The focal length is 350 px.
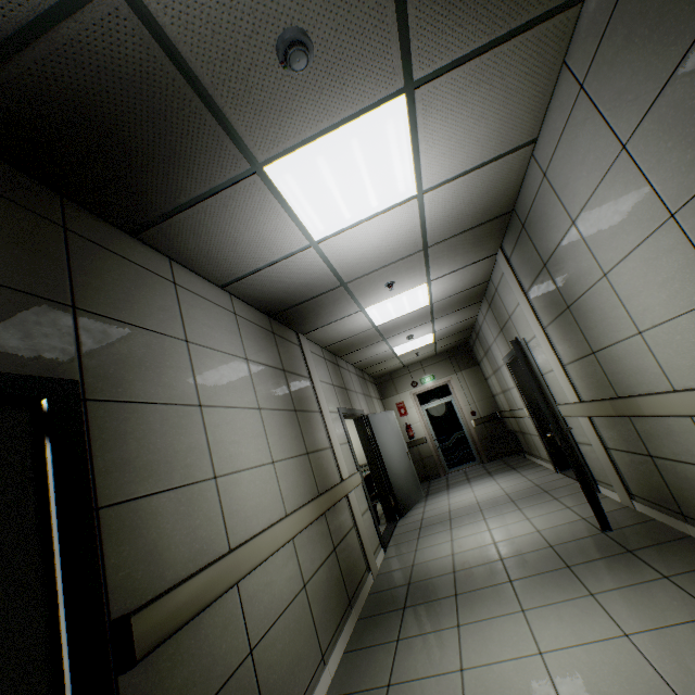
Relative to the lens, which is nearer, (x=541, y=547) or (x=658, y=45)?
(x=658, y=45)

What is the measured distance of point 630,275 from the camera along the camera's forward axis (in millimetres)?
2354

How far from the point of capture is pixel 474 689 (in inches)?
80.4

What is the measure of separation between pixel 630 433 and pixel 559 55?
10.1 feet

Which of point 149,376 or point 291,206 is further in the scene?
point 291,206

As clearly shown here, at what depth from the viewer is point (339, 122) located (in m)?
2.07

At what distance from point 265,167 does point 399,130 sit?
90 centimetres

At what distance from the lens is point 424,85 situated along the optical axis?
6.59 feet

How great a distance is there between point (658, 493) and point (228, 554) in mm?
3643

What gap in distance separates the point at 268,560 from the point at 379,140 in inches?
117

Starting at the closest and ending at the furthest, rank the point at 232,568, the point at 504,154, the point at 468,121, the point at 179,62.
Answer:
the point at 179,62
the point at 232,568
the point at 468,121
the point at 504,154

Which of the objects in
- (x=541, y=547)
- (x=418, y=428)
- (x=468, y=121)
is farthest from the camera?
(x=418, y=428)

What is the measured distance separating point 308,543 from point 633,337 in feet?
10.2

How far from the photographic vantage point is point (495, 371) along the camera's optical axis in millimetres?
8047

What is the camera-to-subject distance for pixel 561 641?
7.14 feet

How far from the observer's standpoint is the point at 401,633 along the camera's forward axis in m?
2.86

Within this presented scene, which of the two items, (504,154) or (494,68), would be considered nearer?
(494,68)

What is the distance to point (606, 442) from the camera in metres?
3.75

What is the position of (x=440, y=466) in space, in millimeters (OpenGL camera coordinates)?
(2645, -3387, -9898)

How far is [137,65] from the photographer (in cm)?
149

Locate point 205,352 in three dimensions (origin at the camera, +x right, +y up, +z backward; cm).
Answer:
(-110, -4, -269)

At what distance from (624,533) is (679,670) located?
1.77 metres

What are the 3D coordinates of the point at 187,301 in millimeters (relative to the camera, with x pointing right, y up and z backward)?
(-1251, 361, -2715)
